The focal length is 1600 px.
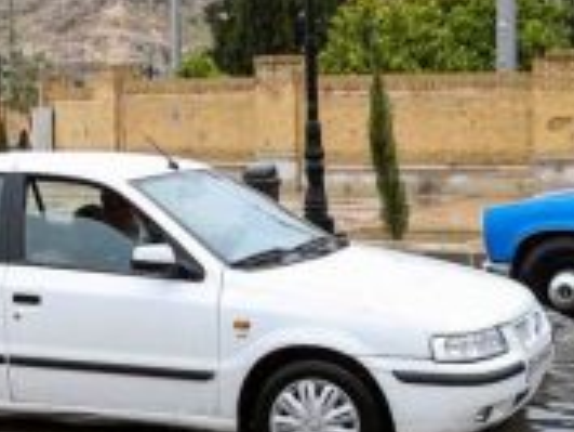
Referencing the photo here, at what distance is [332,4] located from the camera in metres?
61.5

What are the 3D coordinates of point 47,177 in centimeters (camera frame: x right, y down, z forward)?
(-128, -21, 855)

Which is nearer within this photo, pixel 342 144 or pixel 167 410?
pixel 167 410

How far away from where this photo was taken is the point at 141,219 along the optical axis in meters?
8.31

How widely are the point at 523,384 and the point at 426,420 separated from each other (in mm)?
605

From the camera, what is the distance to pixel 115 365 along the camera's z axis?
319 inches

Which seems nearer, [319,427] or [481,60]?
[319,427]

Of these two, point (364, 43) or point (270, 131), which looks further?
point (364, 43)

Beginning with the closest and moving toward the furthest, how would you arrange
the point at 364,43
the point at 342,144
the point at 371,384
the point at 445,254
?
1. the point at 371,384
2. the point at 445,254
3. the point at 342,144
4. the point at 364,43

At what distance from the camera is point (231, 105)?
36.6 metres

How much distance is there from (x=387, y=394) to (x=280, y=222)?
1759 millimetres

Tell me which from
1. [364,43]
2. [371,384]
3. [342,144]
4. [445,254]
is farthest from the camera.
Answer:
[364,43]

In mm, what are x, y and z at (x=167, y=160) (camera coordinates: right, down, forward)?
(-678, -313, 9068)

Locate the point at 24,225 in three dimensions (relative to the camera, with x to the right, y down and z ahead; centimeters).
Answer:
(-139, 5, 849)

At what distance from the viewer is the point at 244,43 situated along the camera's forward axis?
52808 mm

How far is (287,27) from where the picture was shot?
5139 cm

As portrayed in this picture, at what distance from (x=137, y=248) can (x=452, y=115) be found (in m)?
25.4

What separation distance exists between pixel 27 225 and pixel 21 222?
0.04 meters

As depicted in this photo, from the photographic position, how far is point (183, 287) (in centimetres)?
800

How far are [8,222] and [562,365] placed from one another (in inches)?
169

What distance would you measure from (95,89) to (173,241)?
3192cm

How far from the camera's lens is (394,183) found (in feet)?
75.3

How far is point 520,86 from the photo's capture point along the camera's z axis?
32241 mm
